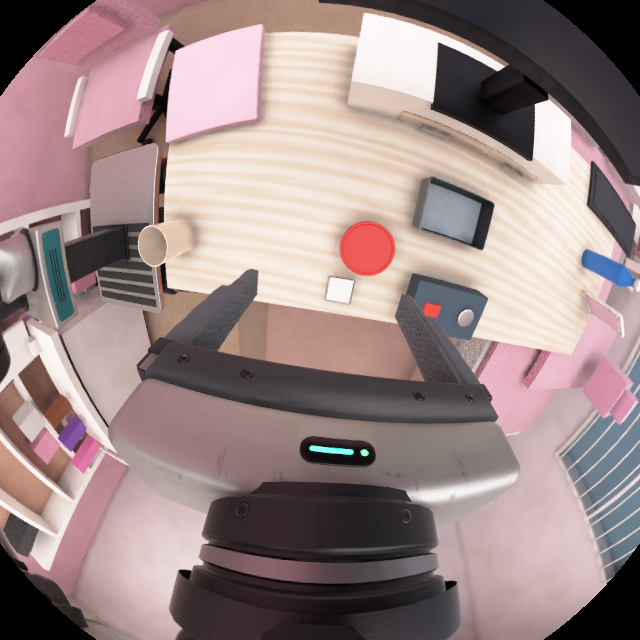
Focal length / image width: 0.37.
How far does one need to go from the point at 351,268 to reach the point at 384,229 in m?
0.096

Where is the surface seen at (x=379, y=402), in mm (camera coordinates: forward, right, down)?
(70, 19, 26)

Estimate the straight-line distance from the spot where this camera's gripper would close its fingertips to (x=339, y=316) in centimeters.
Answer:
121.2

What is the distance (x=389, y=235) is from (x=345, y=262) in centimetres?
9.7

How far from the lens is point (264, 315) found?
56.85 inches

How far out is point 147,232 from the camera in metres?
0.366

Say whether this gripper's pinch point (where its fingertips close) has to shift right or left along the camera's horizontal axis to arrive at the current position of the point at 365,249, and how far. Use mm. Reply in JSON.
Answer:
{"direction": "right", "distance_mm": 75}

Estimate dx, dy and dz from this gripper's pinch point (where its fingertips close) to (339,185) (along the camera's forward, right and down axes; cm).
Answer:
(19.9, 3.0, -23.8)

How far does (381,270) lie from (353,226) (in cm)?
9.9

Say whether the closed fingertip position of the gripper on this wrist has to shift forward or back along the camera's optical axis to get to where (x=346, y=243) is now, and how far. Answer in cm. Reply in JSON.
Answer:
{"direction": "forward", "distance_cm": 20.3}

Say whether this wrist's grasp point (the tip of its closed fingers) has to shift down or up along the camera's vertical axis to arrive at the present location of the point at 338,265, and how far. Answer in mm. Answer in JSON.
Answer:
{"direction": "up", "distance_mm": 91}

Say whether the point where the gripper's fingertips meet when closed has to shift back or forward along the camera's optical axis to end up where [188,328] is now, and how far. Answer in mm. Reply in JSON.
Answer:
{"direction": "back", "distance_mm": 103}

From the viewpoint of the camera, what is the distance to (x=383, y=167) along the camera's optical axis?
38.2cm

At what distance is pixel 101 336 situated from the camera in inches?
38.58

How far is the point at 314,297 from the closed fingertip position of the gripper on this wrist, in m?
0.317

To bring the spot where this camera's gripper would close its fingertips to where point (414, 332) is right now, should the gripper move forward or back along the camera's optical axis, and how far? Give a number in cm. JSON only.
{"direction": "back", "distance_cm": 4.2}

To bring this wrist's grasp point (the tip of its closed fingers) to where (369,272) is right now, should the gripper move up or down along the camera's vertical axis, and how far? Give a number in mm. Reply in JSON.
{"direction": "up", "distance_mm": 67}

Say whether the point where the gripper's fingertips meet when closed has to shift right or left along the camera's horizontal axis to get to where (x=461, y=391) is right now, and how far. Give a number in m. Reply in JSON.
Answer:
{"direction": "right", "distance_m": 0.047}

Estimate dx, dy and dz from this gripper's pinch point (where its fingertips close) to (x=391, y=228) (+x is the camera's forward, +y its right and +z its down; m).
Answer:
(0.233, 0.138, -0.163)

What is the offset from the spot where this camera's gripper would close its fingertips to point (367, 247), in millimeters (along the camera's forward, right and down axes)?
(204, 79, -109)
